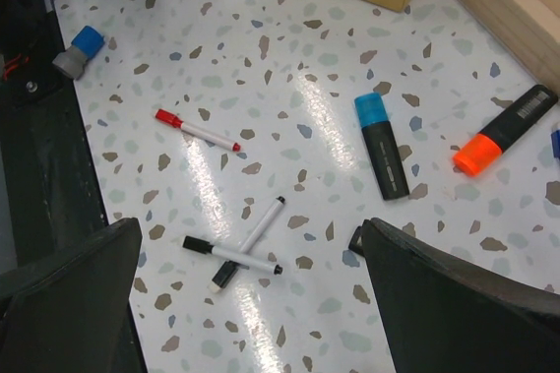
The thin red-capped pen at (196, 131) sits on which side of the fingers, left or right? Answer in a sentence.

From the hand's current position, the thin red-capped pen at (196, 131) is to the left.

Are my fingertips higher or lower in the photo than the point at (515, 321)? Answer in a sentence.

In the photo, the fingertips appear higher than the point at (515, 321).

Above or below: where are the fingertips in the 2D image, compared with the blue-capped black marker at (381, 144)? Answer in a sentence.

The fingertips appear below the blue-capped black marker at (381, 144) in the 2D image.

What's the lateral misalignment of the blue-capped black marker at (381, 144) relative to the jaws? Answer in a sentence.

Centering the tool tip on the blue-capped black marker at (381, 144) calls for a sideways translation of 12.1 centimetres to the right.

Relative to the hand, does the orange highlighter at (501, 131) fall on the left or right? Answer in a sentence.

To line up with the orange highlighter at (501, 131), the gripper must shift right.

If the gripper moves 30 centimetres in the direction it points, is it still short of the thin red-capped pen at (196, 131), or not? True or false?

False.

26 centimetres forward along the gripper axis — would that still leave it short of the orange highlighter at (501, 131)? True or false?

False.

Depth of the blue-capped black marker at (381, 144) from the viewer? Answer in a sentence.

The photo places the blue-capped black marker at (381, 144) at a depth of 36.1 centimetres.

